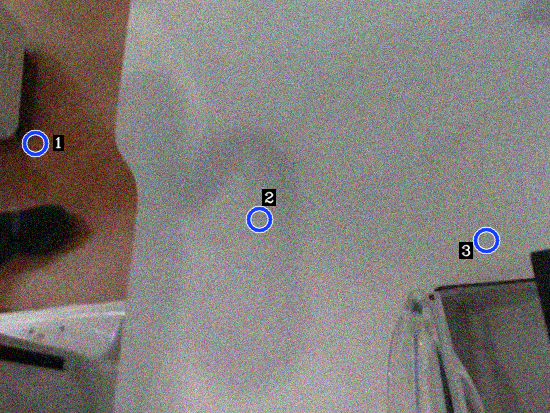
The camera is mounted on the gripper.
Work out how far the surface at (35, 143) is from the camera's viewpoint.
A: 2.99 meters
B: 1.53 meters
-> B
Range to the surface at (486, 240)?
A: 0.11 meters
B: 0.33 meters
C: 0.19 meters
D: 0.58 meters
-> B
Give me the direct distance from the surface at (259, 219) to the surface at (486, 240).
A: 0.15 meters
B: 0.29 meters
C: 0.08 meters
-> A
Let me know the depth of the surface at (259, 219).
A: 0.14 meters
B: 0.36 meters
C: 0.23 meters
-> B
